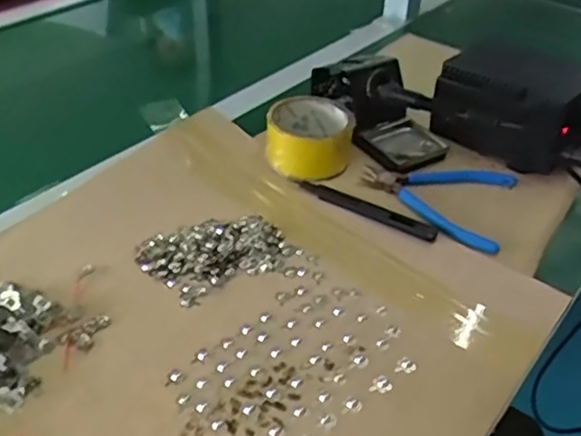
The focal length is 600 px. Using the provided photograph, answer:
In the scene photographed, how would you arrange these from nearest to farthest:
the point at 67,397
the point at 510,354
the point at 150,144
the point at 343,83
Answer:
the point at 67,397 → the point at 510,354 → the point at 150,144 → the point at 343,83

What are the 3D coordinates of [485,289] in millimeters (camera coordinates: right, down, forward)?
(160, 59, 494)

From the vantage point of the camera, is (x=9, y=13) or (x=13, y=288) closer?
(x=13, y=288)

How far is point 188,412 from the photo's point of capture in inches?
15.55

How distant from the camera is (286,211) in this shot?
563 mm

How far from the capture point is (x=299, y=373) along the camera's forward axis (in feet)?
1.39

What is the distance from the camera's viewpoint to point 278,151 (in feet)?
1.94

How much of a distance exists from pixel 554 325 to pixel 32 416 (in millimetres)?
388

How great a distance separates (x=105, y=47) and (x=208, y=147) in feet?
2.21

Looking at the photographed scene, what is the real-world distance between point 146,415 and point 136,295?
111 millimetres

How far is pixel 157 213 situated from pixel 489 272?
0.30m

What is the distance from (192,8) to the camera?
1242 millimetres

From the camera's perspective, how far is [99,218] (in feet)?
1.75

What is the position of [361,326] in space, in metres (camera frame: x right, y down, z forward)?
(0.054, 0.082, 0.455)

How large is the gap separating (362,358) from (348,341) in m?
0.02

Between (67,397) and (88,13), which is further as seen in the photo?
(88,13)

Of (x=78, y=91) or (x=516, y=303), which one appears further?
(x=78, y=91)

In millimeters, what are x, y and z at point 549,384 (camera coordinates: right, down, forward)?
(332, 213, 773)

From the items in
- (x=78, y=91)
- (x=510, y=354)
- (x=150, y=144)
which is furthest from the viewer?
(x=78, y=91)

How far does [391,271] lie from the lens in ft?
1.68

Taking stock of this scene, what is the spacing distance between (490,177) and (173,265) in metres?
0.33

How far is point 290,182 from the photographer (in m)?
0.59

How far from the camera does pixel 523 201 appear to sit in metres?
0.59
